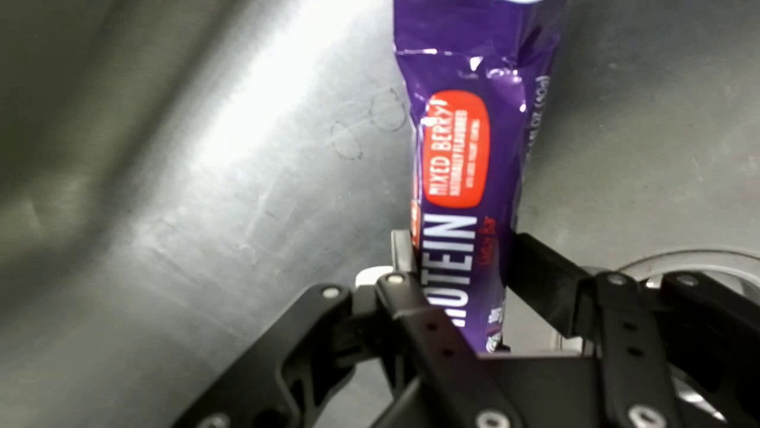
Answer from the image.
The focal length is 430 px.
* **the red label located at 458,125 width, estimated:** 0.019 m
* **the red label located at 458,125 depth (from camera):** 0.125 m
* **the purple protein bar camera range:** 0.116 m
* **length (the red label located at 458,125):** 0.036 m
